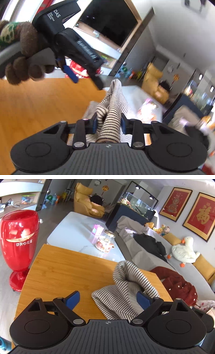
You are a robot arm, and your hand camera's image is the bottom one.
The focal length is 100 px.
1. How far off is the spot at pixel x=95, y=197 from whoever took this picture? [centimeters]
295 cm
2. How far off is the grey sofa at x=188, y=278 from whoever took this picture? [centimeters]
110 cm
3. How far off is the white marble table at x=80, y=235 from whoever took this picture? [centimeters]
75 cm
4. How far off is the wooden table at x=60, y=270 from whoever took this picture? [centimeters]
25 cm
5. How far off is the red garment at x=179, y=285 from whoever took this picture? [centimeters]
74 cm
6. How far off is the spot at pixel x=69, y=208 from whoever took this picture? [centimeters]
313 cm
